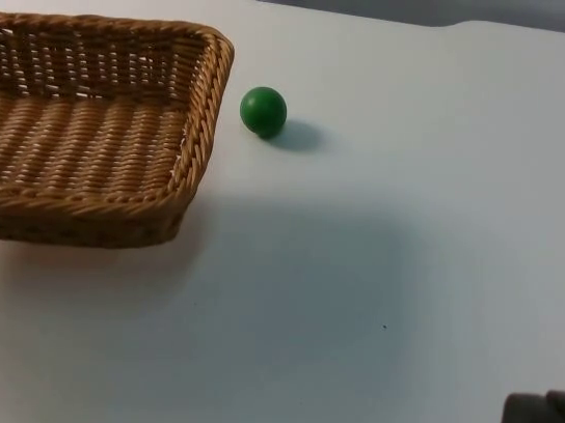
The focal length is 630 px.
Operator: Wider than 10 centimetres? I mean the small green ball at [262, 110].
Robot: no
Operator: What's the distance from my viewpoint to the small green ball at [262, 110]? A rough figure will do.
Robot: Close to 57 centimetres.
